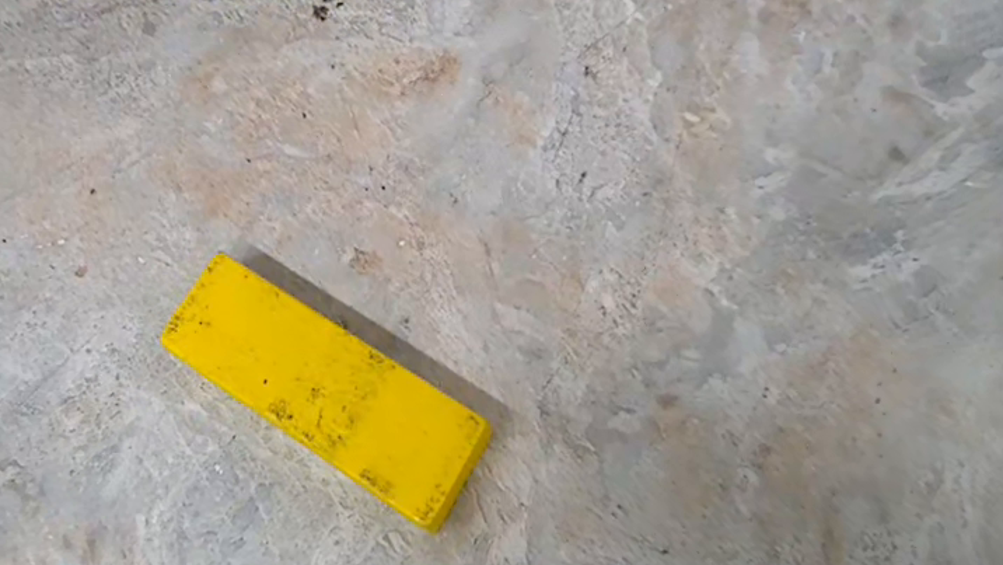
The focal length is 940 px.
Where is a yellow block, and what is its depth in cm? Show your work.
Pixel: (250, 334)
Edges: (185, 298), (464, 480)
Apparent size = sqrt((464 - 185)^2 + (480 - 298)^2) = 333 px
Actual size ≈ 9.2 cm
Distance from the camera = focal length * actual size / apparent size = 940 * 9.2 / 333 = 26.0 cm
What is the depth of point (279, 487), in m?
0.261
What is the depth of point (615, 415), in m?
0.255
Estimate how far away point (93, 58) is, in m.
0.321
